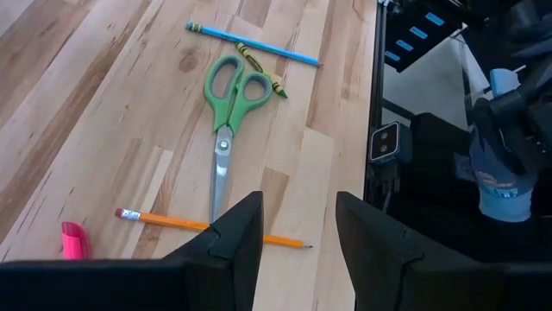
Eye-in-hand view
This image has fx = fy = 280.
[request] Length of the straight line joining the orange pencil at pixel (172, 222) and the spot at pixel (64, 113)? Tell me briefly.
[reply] Around 13.9 centimeters.
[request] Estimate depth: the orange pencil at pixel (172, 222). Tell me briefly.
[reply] The depth is 25.1 centimeters.
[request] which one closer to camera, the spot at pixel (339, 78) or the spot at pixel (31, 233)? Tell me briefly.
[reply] It looks like the spot at pixel (31, 233) is nearer.
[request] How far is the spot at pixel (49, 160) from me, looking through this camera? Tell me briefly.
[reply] Close to 23.4 centimeters.
